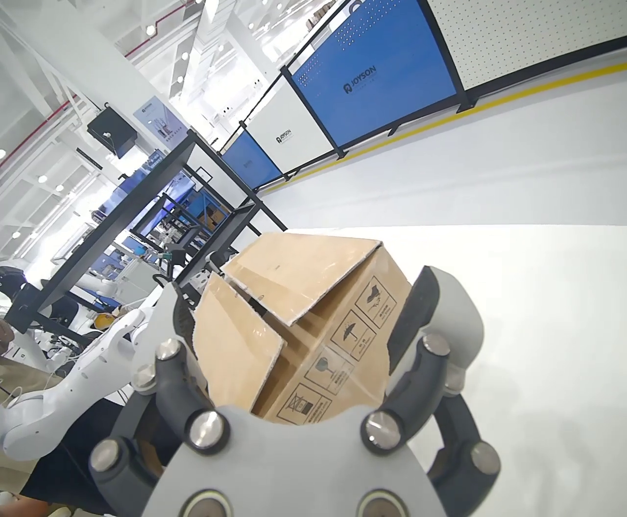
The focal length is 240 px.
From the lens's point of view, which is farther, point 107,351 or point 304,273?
point 107,351

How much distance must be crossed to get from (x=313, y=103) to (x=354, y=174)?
106.2 centimetres

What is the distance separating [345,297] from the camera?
21.6 centimetres

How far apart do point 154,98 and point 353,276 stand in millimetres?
4395

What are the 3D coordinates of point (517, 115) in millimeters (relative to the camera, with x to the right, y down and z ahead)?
(1369, -918, 1400)

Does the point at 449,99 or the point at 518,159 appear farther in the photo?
the point at 449,99

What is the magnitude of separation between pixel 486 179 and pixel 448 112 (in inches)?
45.68

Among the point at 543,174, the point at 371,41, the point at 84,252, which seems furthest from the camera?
the point at 371,41

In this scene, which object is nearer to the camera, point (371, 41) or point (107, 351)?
point (107, 351)

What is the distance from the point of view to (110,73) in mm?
2968

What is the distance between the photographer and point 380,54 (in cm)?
192.0

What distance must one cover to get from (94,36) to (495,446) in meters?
5.048

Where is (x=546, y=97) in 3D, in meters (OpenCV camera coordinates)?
(1.516, -1.005, 1.305)

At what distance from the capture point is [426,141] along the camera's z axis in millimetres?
1957

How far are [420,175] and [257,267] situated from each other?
68.72 inches

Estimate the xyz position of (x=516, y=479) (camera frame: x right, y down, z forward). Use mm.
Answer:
(178, 187, 177)

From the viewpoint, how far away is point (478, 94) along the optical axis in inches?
69.17

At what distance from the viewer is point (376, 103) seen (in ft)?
7.517

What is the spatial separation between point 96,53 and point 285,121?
8.897 ft

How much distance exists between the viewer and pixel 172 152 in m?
0.814

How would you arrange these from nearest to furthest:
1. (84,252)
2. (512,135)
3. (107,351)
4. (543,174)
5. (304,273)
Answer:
(304,273), (107,351), (84,252), (543,174), (512,135)

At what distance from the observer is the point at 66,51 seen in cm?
267.2

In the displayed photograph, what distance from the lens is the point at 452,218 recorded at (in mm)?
1274
